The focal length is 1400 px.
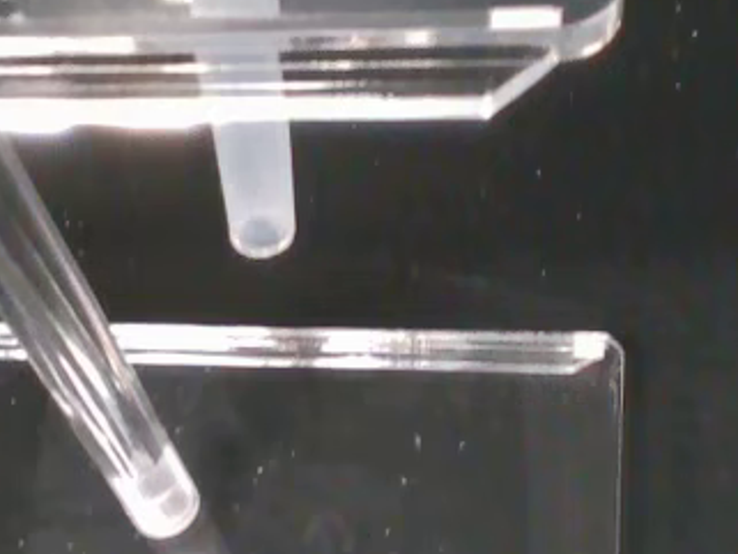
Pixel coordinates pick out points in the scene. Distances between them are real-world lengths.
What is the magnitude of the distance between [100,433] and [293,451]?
0.059 meters

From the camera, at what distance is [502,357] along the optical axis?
32.4 cm

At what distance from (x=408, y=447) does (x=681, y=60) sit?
13.0cm

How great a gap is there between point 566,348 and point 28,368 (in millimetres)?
130

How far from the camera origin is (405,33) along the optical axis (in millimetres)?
130

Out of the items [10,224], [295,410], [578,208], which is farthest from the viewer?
[578,208]

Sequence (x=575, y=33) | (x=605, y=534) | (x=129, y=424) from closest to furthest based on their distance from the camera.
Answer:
(x=575, y=33) < (x=129, y=424) < (x=605, y=534)

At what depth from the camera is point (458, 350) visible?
327 mm

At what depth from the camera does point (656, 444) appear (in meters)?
0.308

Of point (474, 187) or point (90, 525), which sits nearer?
point (90, 525)

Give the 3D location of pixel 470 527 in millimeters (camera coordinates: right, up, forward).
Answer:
(22, -54, 300)

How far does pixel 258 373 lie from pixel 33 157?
0.103m

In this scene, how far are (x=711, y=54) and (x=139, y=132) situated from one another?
15.2 centimetres

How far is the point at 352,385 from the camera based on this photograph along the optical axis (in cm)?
32.5

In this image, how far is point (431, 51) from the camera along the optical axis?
0.131 m

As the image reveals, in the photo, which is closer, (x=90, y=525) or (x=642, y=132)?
(x=90, y=525)

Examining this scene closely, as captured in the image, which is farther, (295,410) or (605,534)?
(295,410)

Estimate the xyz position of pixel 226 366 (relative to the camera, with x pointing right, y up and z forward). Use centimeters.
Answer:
(-3.4, -2.1, 33.3)

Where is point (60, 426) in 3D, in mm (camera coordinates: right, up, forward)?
(-73, -36, 329)

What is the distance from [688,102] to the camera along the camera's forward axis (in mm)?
363

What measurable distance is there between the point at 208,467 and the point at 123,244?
0.075 m

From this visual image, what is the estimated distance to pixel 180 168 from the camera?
375mm

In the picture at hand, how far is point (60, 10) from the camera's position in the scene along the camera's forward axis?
0.140m
